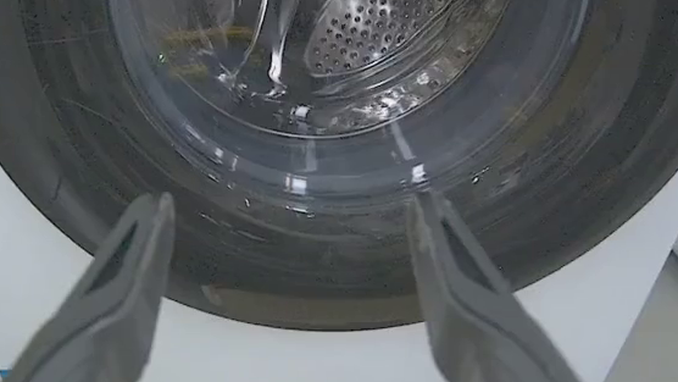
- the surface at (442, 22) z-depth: 17.4 inches
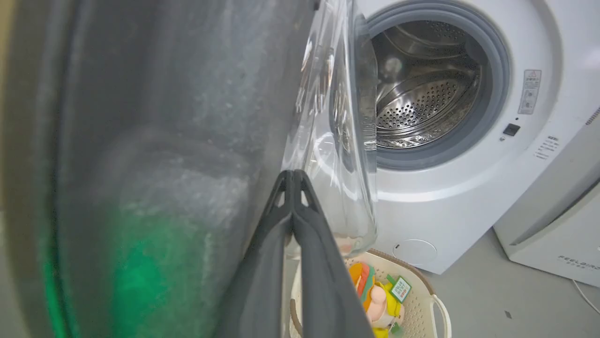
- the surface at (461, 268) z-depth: 28.7 inches
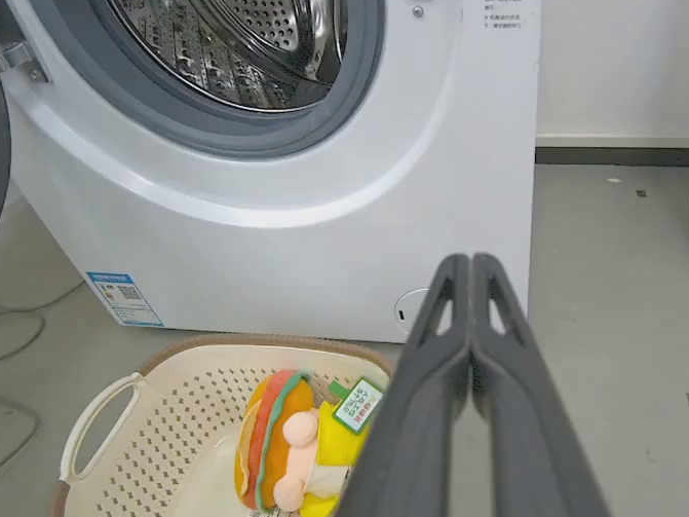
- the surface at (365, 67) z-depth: 18.0 inches
